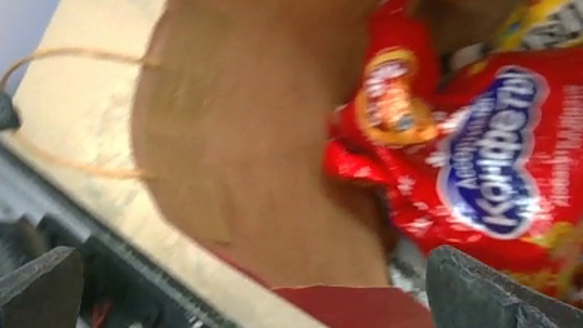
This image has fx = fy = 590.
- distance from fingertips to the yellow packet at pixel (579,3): 34.0 cm
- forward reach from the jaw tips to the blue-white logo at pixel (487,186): 14.4 cm
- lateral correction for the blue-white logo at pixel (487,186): right
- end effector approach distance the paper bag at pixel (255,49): 22.9 cm
